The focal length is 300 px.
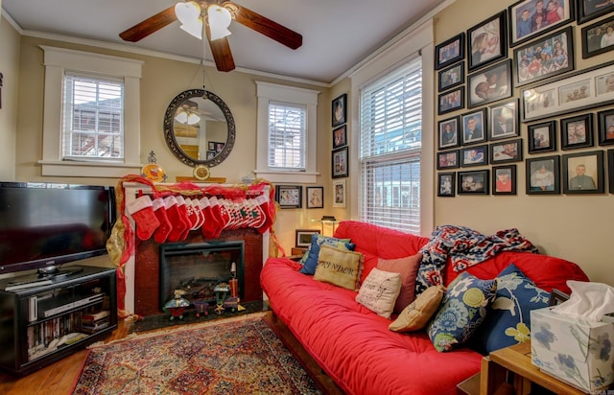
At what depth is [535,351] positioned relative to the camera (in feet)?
3.22

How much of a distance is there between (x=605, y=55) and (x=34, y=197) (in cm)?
377

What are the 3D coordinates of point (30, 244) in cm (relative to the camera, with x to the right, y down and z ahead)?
(-210, 36, 229)

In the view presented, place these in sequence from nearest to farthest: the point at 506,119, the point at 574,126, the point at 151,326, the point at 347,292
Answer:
1. the point at 574,126
2. the point at 506,119
3. the point at 347,292
4. the point at 151,326

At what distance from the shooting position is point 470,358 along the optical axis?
135cm

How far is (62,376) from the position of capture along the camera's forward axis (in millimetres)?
2027

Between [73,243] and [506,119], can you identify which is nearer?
[506,119]

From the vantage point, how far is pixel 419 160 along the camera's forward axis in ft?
8.85

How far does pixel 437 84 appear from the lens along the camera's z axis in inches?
97.0

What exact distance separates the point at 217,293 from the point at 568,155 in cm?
308

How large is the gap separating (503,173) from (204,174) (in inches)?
110

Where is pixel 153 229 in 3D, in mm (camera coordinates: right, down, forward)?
(-1454, 305, 2861)

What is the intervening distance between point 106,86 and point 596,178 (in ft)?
13.2

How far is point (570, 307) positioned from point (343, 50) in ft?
9.72

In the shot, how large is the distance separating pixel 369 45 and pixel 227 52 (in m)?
1.53

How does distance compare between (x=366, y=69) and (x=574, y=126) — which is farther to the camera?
(x=366, y=69)

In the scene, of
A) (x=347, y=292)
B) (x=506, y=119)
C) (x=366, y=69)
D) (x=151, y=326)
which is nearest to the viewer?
(x=506, y=119)

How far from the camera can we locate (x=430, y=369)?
123 cm

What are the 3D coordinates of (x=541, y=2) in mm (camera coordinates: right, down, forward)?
(1388, -1155, 1781)

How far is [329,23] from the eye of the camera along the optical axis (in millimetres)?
2691

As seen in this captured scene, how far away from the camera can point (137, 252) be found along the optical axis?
9.62 feet

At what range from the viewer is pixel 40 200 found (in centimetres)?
237

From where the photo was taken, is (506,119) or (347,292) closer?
(506,119)
